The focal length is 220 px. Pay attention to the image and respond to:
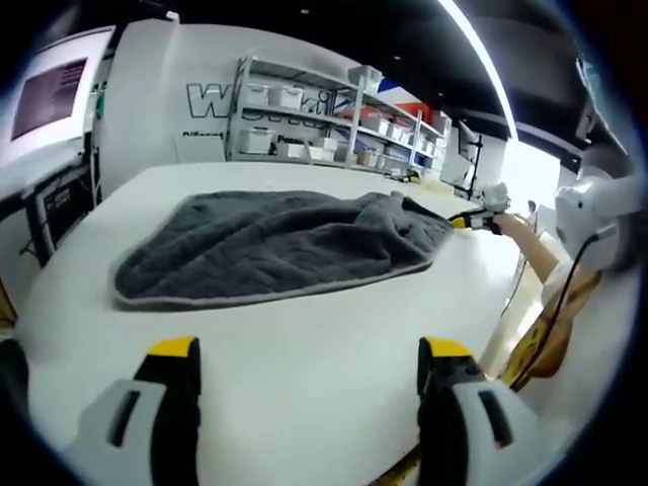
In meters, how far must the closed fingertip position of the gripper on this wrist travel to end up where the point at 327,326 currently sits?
0.04

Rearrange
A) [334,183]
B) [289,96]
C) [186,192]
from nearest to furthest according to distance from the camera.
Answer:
1. [186,192]
2. [334,183]
3. [289,96]

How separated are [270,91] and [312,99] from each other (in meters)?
0.98

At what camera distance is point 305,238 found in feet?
0.88

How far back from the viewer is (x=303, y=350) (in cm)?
13.8

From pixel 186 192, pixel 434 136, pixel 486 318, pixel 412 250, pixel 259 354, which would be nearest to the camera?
pixel 259 354

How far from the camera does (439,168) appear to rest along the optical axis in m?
4.85

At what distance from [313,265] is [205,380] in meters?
0.16

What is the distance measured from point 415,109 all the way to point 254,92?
3839mm

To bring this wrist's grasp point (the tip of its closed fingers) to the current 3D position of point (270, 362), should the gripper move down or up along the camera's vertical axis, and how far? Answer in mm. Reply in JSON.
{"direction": "down", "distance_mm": 31}

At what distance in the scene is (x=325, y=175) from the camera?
94.6cm

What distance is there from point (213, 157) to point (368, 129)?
230.7cm

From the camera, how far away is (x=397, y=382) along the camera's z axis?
0.12 meters

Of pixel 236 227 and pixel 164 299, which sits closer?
pixel 164 299

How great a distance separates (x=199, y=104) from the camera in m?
1.82

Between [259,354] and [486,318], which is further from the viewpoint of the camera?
[486,318]

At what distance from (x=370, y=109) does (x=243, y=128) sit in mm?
2307

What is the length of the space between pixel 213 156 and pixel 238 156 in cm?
71.4

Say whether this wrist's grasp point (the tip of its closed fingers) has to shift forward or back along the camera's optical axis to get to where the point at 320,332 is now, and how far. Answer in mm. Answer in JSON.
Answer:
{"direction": "forward", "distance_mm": 32}

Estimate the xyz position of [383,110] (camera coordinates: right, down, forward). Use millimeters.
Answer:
(1192, -2441, 3288)

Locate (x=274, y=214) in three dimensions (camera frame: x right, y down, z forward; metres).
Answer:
(-0.069, -0.044, 0.326)

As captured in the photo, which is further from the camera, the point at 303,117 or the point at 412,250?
the point at 303,117

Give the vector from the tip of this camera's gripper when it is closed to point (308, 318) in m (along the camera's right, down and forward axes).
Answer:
(-0.007, 0.013, 0.044)

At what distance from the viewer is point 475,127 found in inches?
166.38

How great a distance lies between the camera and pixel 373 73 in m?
2.44

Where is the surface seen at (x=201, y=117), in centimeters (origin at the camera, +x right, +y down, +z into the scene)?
(-138.6, -146.6, 191.8)

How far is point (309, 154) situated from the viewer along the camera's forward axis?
7.810 ft
